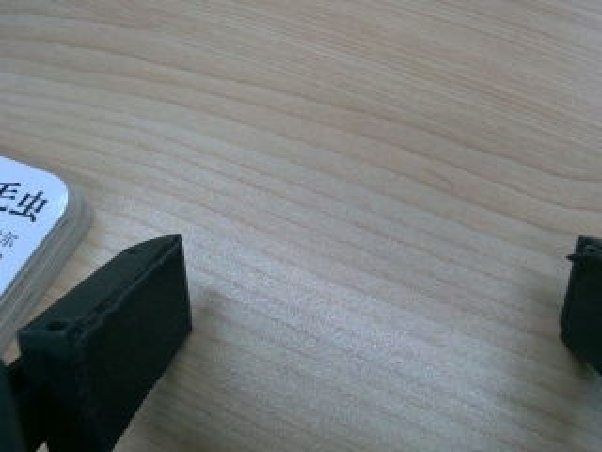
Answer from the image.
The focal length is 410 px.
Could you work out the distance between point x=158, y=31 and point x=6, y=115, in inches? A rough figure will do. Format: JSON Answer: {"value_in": 2}
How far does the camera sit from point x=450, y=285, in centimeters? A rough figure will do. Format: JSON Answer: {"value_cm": 10}
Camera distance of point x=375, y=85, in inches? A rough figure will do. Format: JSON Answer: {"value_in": 5}
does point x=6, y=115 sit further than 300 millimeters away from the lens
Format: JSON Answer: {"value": false}
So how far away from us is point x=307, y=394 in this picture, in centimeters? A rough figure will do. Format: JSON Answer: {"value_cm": 9}
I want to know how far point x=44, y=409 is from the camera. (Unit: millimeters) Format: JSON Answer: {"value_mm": 58}
